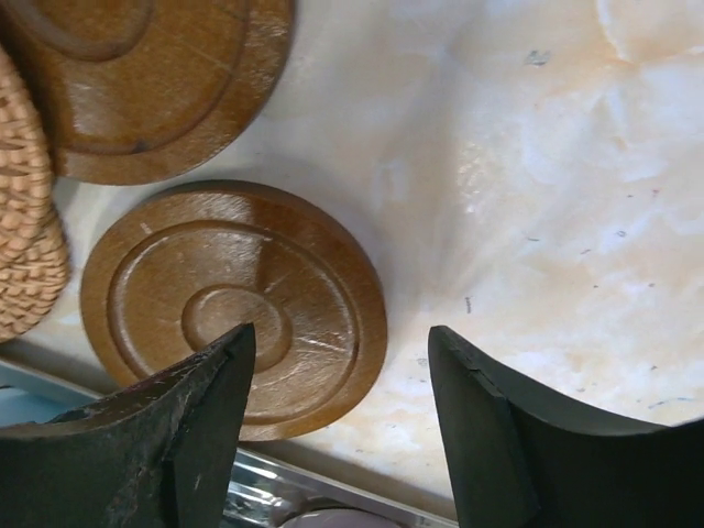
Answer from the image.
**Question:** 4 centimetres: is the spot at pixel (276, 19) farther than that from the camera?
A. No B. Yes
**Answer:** B.

